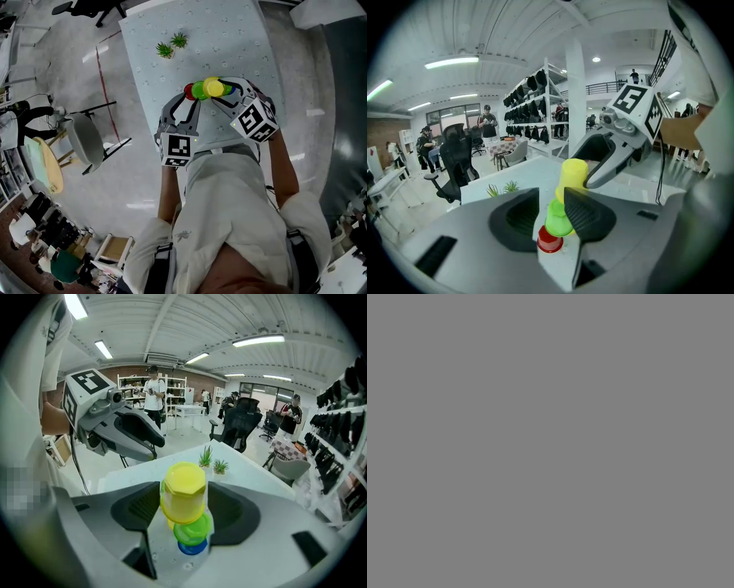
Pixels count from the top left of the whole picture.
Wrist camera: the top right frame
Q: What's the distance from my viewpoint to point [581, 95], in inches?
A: It's about 49.0 in away.
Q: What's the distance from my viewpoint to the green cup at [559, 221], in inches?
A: It's about 5.1 in away.
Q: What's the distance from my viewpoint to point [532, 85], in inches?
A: It's about 45.9 in away.
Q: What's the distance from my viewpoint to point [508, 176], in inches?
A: It's about 19.1 in away.
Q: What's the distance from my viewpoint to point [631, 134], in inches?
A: It's about 4.1 in away.
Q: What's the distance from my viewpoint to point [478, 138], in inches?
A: It's about 112.7 in away.
